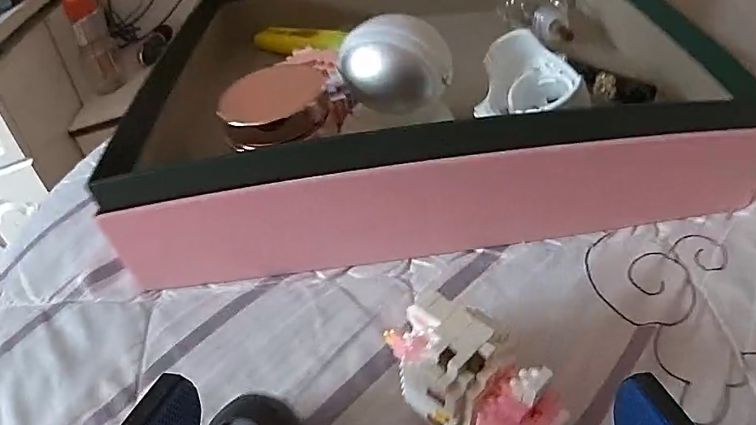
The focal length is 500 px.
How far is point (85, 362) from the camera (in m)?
0.170
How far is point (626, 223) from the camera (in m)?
0.193
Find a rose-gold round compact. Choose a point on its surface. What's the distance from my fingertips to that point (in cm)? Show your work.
Where the fingertips would meet: at (401, 363), depth ≈ 13.1 cm
Rose-gold round compact: at (276, 103), depth ≈ 19.7 cm
Ahead = object depth − fingertip depth = 19.7 − 13.1 = 6.6 cm
Right of the fingertips ≈ -5.1 cm
Down from the fingertips ≈ -8.8 cm
Distance = √(ahead² + right² + down²) = √(6.6² + (-5.1)² + (-8.8)²) = 12.1 cm
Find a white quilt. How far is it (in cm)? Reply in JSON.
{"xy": [714, 305], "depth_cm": 16.2}
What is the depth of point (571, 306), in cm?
17.1
